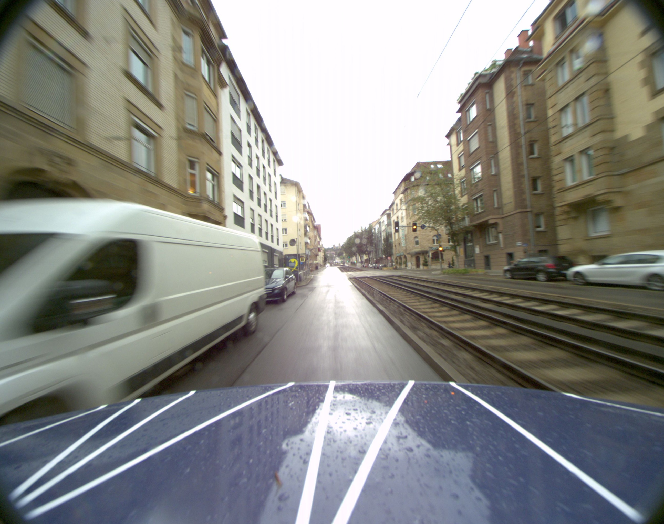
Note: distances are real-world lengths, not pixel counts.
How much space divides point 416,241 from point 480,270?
22.2 m

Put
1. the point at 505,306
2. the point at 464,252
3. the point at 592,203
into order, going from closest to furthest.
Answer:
the point at 505,306
the point at 592,203
the point at 464,252

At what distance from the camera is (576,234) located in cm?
1551

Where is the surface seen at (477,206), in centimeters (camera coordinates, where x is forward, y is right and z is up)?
(2491, 1541, 617)

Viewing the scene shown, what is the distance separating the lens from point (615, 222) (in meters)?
13.3

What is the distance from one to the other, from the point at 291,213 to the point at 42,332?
4723 centimetres

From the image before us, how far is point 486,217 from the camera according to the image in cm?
2301

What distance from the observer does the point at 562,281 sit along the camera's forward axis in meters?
12.4

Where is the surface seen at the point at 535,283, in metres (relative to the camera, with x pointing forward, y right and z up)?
(13.63, 11.81, -1.12)

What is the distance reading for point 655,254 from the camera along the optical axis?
11643mm

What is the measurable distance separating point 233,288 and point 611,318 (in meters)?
9.63

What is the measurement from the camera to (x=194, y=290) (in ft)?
11.2

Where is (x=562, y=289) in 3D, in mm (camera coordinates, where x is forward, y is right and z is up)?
(12360, 12147, -1320)

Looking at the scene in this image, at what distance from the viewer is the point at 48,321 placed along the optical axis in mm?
1622

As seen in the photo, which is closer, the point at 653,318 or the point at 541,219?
the point at 653,318

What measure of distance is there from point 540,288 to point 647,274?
480 centimetres

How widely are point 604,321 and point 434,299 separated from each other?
5318 millimetres

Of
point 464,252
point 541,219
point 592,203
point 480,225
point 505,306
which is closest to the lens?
point 505,306

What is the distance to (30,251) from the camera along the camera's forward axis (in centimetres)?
193

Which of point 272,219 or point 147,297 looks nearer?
point 147,297

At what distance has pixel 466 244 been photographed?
94.4 ft

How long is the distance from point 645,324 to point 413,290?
414 inches

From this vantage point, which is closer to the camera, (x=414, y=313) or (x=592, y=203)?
(x=414, y=313)
